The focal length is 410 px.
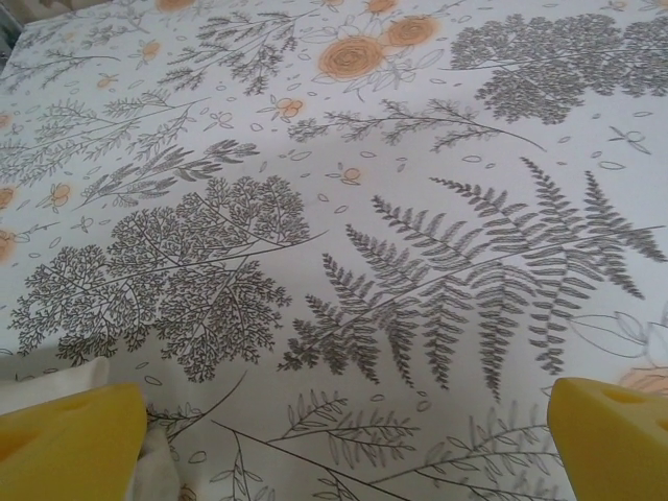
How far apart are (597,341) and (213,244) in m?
0.169

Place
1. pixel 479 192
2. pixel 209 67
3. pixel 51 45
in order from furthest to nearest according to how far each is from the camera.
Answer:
pixel 51 45 → pixel 209 67 → pixel 479 192

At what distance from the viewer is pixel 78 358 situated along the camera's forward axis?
7.22 inches

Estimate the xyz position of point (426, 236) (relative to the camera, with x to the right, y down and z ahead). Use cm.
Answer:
(3.9, -0.7, 18.1)

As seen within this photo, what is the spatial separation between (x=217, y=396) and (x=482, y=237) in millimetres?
129

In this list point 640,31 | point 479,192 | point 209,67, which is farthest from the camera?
point 209,67

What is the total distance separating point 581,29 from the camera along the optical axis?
0.739ft

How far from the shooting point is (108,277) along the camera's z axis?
0.203 meters

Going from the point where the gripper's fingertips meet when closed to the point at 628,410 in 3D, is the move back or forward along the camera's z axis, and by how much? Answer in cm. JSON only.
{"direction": "back", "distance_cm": 2.1}

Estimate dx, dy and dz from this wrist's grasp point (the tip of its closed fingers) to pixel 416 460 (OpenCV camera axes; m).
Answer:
(0.026, 0.038, 0.045)

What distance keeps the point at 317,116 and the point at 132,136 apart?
12.1cm

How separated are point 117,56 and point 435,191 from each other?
10.52 inches

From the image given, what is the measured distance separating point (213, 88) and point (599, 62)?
0.735 ft

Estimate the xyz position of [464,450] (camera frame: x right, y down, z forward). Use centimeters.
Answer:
(4.4, 6.8, 13.8)

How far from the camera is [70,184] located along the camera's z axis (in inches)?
9.55

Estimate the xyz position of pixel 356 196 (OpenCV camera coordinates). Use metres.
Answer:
(0.009, -0.026, 0.198)

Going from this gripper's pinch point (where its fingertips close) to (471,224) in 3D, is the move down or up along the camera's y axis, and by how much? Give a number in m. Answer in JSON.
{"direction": "up", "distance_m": 0.046}

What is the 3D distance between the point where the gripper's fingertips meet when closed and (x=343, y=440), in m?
0.063

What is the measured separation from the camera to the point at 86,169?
24.6cm

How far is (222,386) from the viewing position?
0.540ft

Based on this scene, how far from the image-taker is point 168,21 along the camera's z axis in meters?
0.314

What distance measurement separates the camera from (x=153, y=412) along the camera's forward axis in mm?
165

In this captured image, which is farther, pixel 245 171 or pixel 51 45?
pixel 51 45

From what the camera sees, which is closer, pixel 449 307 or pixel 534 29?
pixel 449 307

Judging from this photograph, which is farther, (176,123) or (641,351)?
(176,123)

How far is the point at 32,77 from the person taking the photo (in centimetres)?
31.0

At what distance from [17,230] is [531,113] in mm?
290
